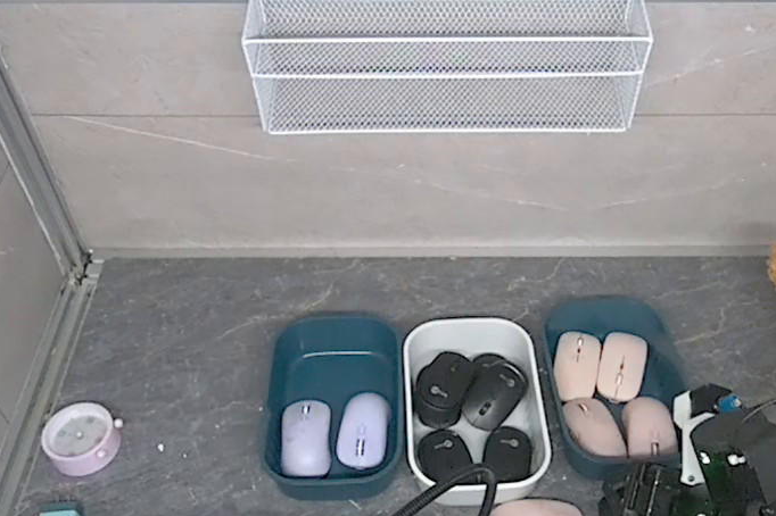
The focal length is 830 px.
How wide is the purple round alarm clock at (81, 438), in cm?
9.5
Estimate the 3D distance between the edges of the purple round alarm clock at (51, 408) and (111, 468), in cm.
11.2
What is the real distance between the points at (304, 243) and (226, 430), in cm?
35.1
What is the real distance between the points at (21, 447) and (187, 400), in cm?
22.2
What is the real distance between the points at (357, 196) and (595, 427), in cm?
47.4
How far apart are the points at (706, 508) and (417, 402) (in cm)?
40.6
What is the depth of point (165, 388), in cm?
108.1
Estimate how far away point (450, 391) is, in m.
1.008
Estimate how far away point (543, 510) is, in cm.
93.5
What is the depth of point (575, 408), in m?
1.028
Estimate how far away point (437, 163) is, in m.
1.145
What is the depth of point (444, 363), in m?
1.037
